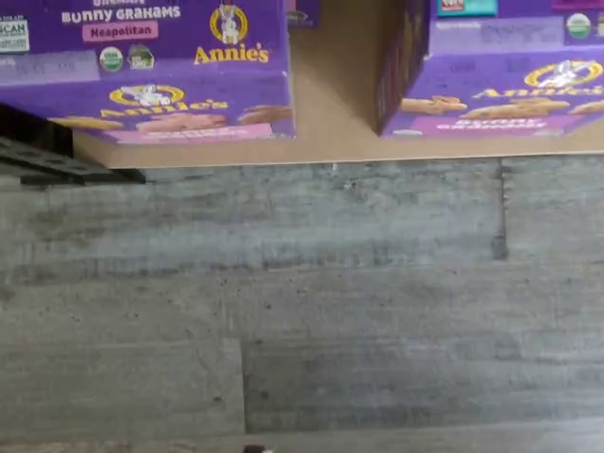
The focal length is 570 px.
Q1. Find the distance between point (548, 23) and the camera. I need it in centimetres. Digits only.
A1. 24.0

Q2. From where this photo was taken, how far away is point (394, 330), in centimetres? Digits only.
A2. 50.7

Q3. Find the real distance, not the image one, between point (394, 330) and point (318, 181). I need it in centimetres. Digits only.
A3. 15.0

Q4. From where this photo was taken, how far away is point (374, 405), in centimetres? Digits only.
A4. 50.7

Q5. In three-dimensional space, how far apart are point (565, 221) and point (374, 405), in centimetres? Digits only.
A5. 23.5

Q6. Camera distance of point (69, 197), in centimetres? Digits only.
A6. 51.8

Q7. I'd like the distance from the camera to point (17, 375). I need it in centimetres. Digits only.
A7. 51.5

